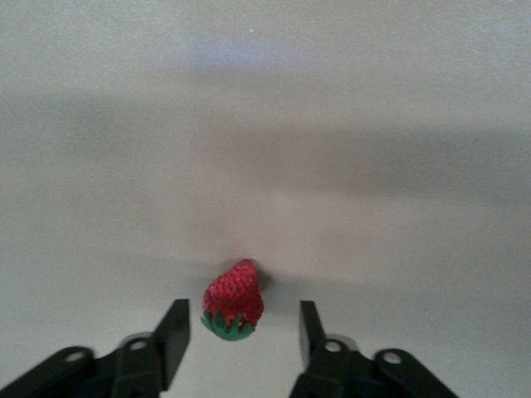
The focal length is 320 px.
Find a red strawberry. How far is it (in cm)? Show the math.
Position in the image: (233, 304)
Opposite edges: (207, 326), (258, 287)
Size in pixels = √((258 − 207)² + (326 − 287)²) = 64 px
Actual size ≈ 3.1 cm
Distance = focal length × actual size ÷ size in pixels = 320 × 3.1 ÷ 64 = 15.5 cm
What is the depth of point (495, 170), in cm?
14.2
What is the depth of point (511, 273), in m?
0.16
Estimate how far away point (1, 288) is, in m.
0.19
